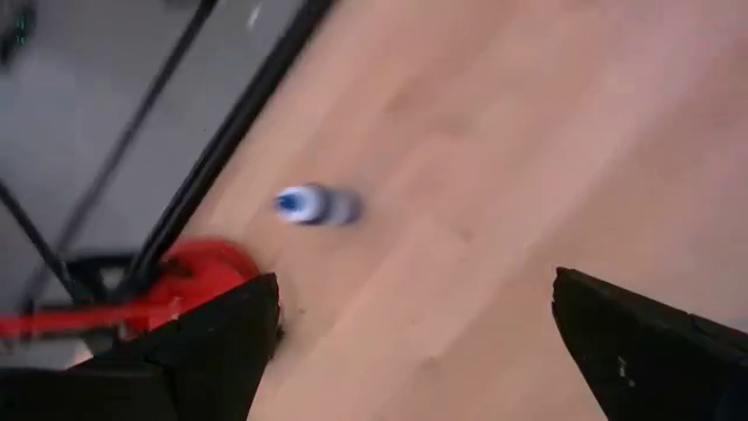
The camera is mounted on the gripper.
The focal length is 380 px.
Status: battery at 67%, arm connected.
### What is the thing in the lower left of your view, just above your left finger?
It's a bright red, rounded object with black parts attached to it.

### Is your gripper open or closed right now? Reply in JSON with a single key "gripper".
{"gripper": "open"}

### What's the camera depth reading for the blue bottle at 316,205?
The blue bottle at 316,205 sits about 311mm away.

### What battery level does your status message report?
67%

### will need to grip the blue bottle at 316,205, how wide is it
34mm or so.

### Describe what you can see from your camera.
I'm looking at a light wooden surface, tilted in the view and rather blurry, with a small blue and white item lying on it. My dark gripper fingers come in from the bottom corners. On the left there are black bars and a red object, with a grey area beyond the surface's edge.

